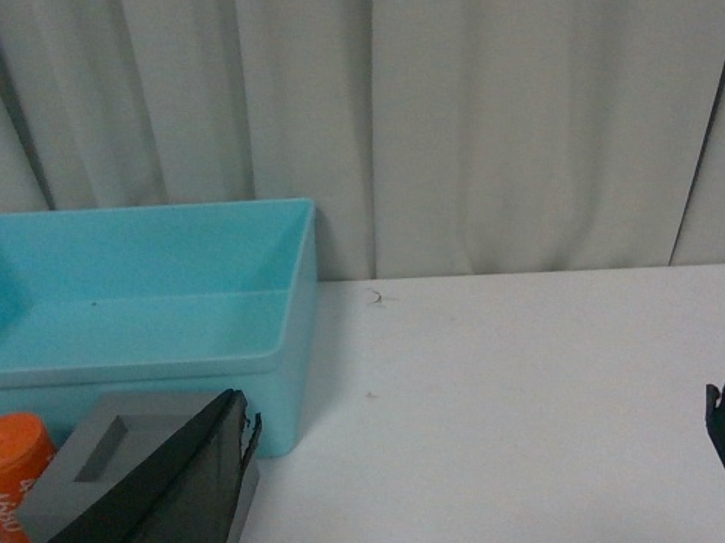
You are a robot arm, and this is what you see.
Input: Tell me how much farther the gripper must advance to line up with the square-recess cube seen at 102,456.
A. 16cm
B. 10cm
Output: A
Input: Say the move that gets the fingers lined up with the square-recess cube seen at 102,456.
A. left: 19cm and down: 19cm
B. left: 19cm and up: 19cm
C. right: 19cm and down: 19cm
D. right: 19cm and up: 19cm
Output: A
